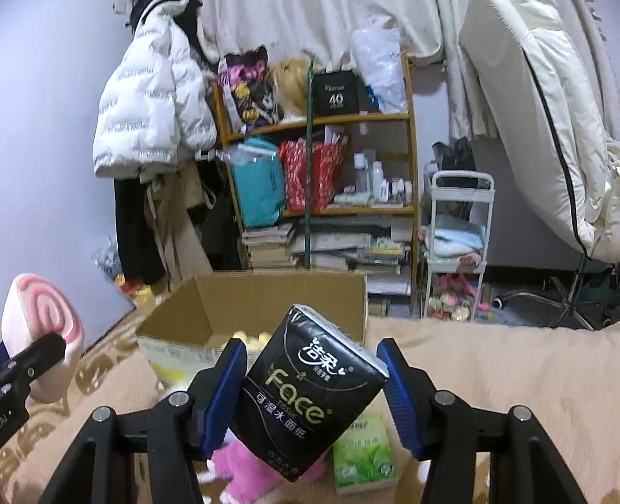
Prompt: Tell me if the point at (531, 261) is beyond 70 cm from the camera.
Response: yes

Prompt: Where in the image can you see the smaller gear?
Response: no smaller gear in view

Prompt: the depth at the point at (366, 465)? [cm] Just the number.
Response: 18.2

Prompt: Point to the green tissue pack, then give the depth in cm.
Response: (362, 456), 19.2 cm

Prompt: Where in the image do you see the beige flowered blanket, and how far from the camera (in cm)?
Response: (513, 398), 22.9 cm

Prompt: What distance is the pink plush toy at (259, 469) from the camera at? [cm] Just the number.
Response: 17.9

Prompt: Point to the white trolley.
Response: (457, 244)

